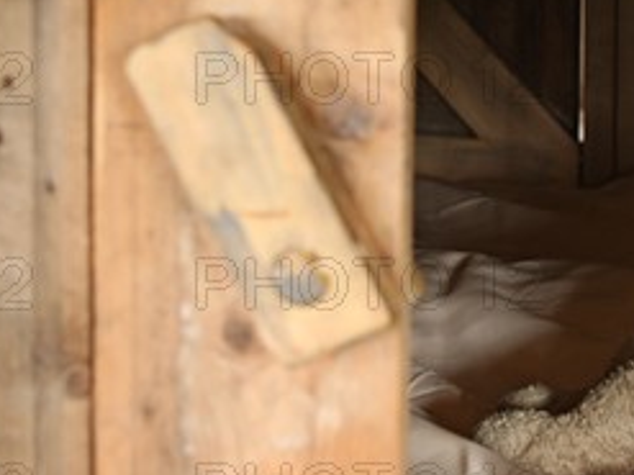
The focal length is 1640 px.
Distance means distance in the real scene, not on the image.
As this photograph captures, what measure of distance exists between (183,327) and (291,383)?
3.8 inches

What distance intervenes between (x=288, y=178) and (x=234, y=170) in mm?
43

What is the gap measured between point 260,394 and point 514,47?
9.68 ft

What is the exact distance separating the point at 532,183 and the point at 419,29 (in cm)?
48

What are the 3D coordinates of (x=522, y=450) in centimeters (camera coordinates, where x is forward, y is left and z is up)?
(184, -23, -24)

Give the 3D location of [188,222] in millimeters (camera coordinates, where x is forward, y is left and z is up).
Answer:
(1309, 101, 12)

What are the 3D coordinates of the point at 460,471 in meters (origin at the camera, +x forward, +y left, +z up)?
(1.71, -0.15, -0.24)

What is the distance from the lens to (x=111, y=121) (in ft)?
4.25

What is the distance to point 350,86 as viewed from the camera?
4.24 ft

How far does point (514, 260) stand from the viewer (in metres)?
3.02

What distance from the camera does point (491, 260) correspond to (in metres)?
2.94

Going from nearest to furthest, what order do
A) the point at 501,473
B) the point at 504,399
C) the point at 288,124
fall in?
the point at 288,124
the point at 501,473
the point at 504,399

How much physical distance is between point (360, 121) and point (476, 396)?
0.93 metres

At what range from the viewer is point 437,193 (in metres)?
3.79

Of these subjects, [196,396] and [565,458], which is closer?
[196,396]

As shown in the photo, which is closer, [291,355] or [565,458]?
[291,355]

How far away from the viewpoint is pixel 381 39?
1286mm

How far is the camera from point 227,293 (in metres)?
1.31

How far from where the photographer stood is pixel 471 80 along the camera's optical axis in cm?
410

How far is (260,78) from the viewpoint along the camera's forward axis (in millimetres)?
1254

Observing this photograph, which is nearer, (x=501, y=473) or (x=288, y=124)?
(x=288, y=124)

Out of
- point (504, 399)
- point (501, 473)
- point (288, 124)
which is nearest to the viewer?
point (288, 124)

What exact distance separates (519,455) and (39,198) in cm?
73
